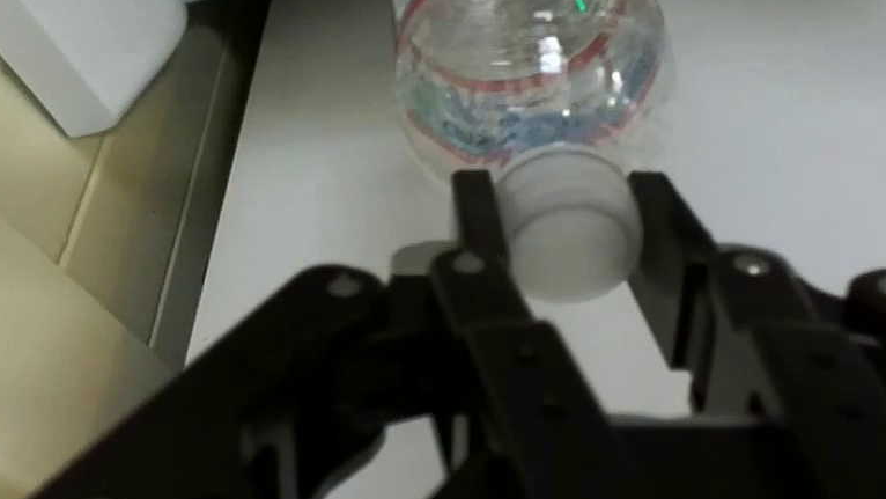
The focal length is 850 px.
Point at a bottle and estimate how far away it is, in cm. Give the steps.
Position in the image: (531, 36)
Opposite edges: (397, 43), (664, 30)
Size in the image = √((664 − 397)² + (43 − 30)²) = 267 px
True size ≈ 6.1 cm
Depth = focal length × true size ÷ size in the image = 850 × 6.1 ÷ 267 = 19.4 cm
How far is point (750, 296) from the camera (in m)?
0.118
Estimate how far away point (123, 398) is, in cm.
42.8
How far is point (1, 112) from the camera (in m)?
0.420
